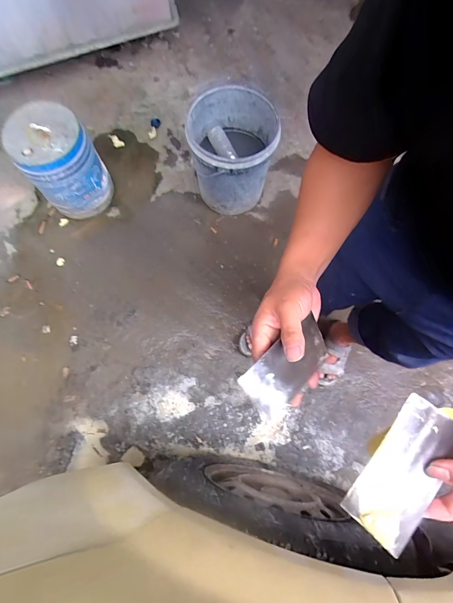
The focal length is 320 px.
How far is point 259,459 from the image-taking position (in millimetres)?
1131

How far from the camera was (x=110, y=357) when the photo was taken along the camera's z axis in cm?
122.5

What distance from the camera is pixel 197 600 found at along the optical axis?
33.8 centimetres

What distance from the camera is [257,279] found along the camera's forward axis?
132.6cm

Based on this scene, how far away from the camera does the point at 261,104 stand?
111.1cm

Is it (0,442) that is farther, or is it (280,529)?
(0,442)

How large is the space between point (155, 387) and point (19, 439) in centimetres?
52.4

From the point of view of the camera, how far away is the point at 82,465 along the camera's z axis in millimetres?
1116

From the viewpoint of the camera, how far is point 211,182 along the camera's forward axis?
1301 millimetres

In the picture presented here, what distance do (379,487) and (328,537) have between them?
366mm

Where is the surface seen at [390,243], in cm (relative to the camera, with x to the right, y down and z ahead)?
(27.3, -9.7, 53.4)

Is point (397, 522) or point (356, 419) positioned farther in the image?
point (356, 419)

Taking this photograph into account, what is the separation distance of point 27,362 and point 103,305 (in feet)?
1.160

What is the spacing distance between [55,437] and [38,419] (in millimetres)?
93

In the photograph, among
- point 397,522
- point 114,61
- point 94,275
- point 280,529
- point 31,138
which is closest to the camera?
point 397,522

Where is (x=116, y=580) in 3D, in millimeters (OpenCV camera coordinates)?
(-120, 303, 348)

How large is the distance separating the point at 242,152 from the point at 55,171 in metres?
0.710

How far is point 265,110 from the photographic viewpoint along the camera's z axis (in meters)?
1.126

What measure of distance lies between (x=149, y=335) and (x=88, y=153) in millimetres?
707

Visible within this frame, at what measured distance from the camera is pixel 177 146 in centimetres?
153.2

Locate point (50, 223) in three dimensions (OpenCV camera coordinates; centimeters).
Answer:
(-76.9, -33.9, 139.5)

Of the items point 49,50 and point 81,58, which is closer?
point 49,50

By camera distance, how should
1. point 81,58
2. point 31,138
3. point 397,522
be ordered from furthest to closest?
1. point 81,58
2. point 31,138
3. point 397,522
